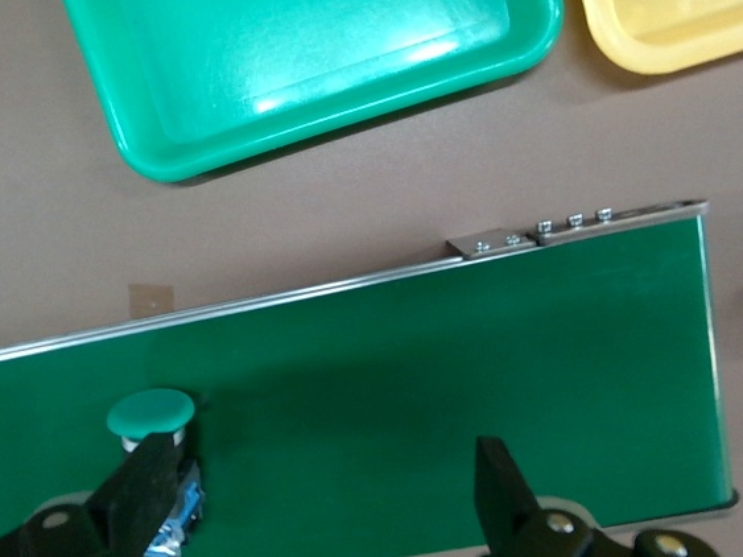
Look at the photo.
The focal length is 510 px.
<question>If you stood in front of the camera looking at it, would the green-capped button located at (147, 412) be on your right?
(A) yes (B) no</question>
<answer>(A) yes</answer>
<question>Hooking the green-capped button located at (147, 412) and towing it rightward across the picture would take it which way, away from the centre or toward the centre?
(A) toward the centre (B) away from the centre</question>
<answer>(A) toward the centre</answer>
